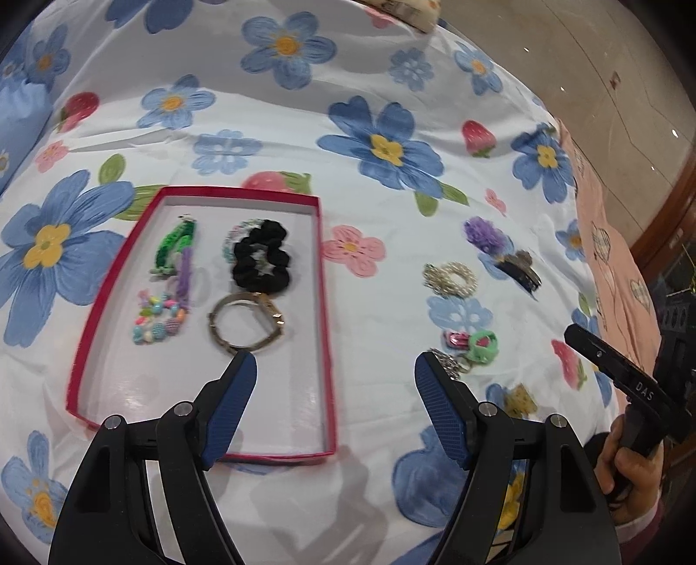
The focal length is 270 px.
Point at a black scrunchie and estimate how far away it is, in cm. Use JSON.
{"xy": [266, 238], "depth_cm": 25.6}
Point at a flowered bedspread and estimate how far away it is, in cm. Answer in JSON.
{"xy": [429, 155], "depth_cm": 52.3}
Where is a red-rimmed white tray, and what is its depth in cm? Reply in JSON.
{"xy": [288, 420], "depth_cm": 18.3}
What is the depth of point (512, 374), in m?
0.263
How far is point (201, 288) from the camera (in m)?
0.235
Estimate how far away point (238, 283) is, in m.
0.234
